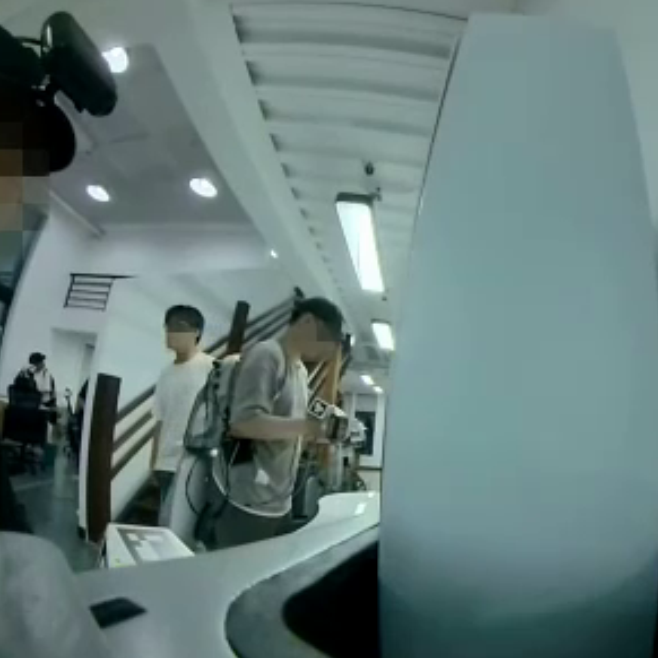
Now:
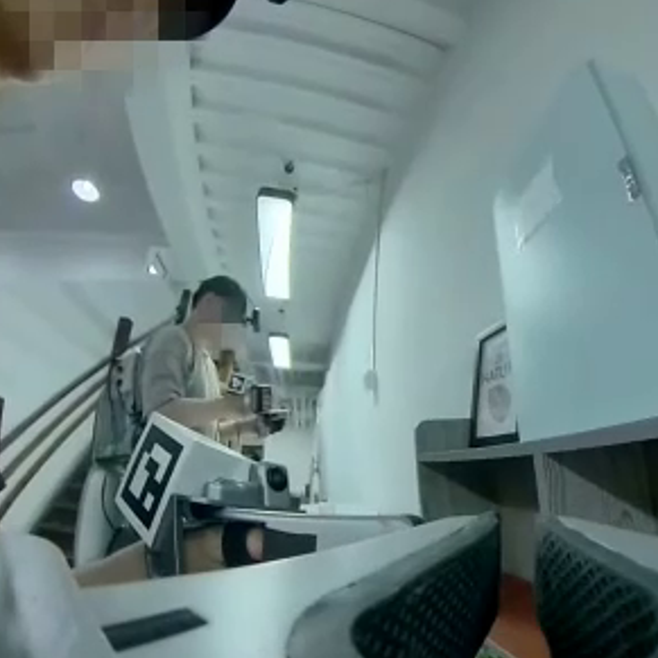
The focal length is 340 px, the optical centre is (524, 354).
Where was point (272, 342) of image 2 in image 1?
[375, 329]
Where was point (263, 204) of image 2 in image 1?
[341, 209]
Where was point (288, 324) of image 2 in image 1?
[390, 311]
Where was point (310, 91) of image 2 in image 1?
[375, 93]
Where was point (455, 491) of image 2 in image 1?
hidden
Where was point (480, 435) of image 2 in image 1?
hidden
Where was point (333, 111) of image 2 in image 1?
[402, 111]
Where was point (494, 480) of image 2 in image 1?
hidden
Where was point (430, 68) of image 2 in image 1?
hidden
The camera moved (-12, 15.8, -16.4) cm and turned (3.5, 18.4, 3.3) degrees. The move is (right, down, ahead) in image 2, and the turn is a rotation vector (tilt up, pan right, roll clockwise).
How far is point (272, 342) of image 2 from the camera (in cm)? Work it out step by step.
In image 1: (375, 329)
Lens distortion: too large to triangulate
Depth by eye ≈ 309.1 cm
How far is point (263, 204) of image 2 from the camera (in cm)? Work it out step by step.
In image 1: (341, 209)
Lens distortion: too large to triangulate
Depth by eye ≈ 138.1 cm
